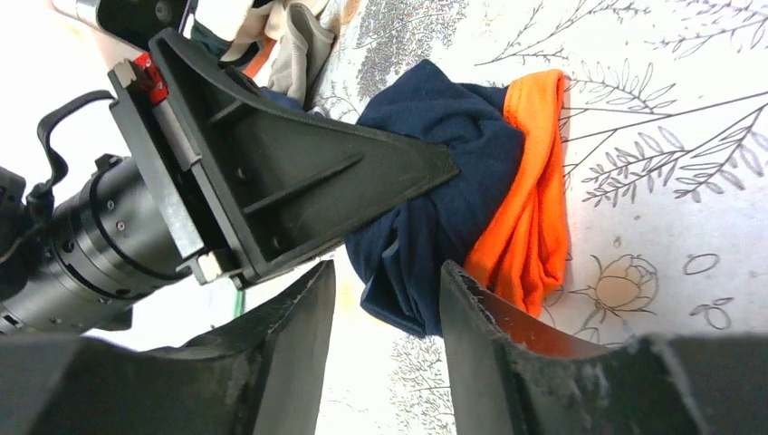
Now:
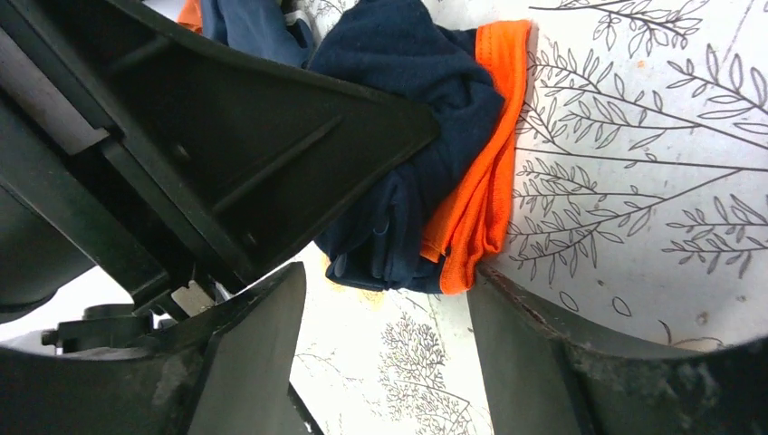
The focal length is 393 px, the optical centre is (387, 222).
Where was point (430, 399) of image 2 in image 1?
[433, 399]
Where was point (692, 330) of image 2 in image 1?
[613, 254]
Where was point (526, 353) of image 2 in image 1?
on the gripper
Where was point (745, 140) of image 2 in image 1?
[615, 111]
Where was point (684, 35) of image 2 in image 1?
[568, 58]
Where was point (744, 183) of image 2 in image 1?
[621, 138]
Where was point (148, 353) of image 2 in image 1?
on the gripper
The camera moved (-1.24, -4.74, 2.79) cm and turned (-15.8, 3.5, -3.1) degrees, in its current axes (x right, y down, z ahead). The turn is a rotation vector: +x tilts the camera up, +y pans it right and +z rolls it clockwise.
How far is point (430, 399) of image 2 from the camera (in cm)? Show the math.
In image 1: (433, 399)
Lens distortion: small
With the camera's turn undone = (433, 399) rotated by (15.8, -3.5, 3.1) degrees = (400, 281)
Parallax in y = 281 - 399 = -118 px
Pixels from centre = 281 - 222 = 59 px
Depth = (focal length * move down - pixels from centre * move ahead) / parallax = (393 * (-4.74) - 59 * 2.79) / (-118) = (-1862.82 - 164.61) / (-118) = -2027.43 / (-118) = 17.2 cm
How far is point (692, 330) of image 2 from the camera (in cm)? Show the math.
In image 1: (613, 254)
Lens distortion: small
With the camera's turn undone = (613, 254) rotated by (15.8, -3.5, 3.1) degrees = (585, 157)
Parallax in y = 157 - 330 = -173 px
Pixels from centre = 157 - 222 = -65 px
Depth = (focal length * move down - pixels from centre * move ahead) / parallax = (393 * (-4.74) - (-65) * 2.79) / (-173) = (-1862.82 - (-181.35)) / (-173) = -1681.47 / (-173) = 9.7 cm
